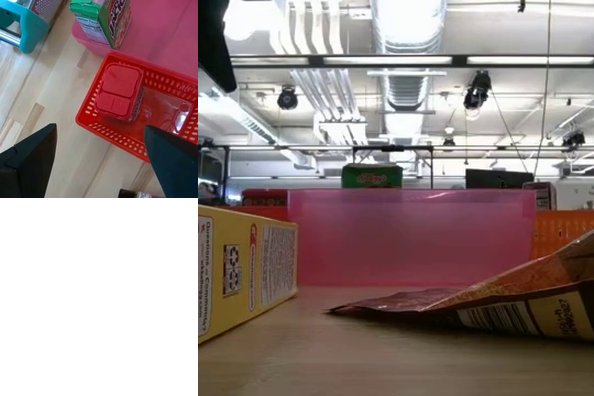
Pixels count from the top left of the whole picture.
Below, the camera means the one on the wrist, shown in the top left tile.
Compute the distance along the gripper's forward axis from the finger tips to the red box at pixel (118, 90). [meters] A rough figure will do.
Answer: 0.11m
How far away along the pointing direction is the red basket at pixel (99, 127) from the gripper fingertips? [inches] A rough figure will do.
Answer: 6in
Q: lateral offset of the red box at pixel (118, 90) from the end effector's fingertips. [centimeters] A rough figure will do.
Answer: 3cm right
